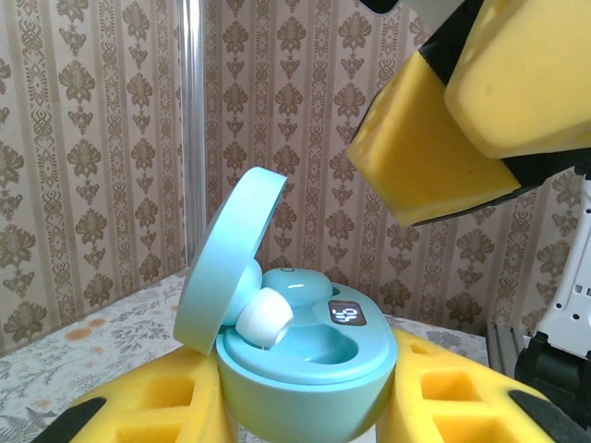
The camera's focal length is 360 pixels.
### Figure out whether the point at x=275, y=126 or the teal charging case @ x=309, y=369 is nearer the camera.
The teal charging case @ x=309, y=369

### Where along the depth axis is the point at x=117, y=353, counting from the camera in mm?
Roughly 579 millimeters

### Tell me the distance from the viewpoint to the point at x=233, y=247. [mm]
Roughly 78 millimeters

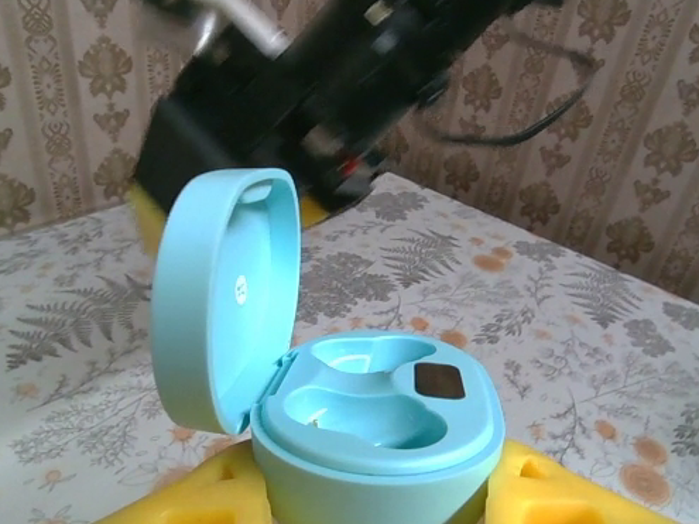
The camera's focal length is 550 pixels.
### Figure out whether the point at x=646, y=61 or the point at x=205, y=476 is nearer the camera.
The point at x=205, y=476

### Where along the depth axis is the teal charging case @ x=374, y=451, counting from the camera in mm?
Roughly 70 millimeters

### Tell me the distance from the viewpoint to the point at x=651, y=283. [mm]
Roughly 774 millimeters

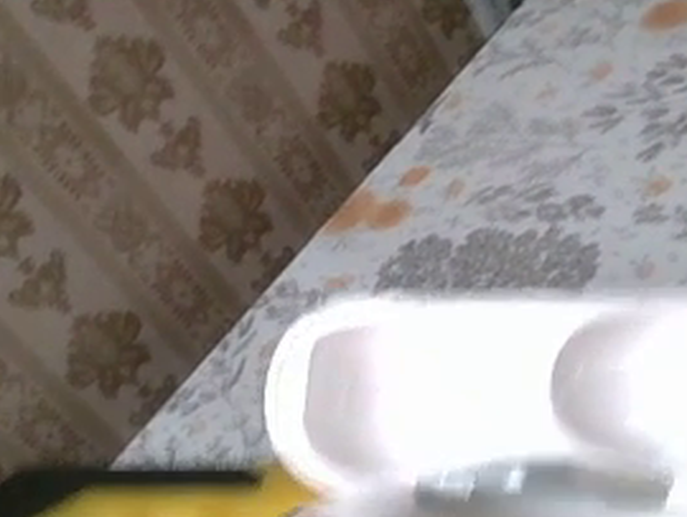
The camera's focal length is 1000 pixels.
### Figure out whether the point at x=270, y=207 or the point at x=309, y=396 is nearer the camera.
The point at x=309, y=396

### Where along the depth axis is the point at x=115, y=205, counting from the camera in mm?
Roughly 711 millimeters

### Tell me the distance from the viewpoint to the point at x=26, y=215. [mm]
Roughly 671 millimeters

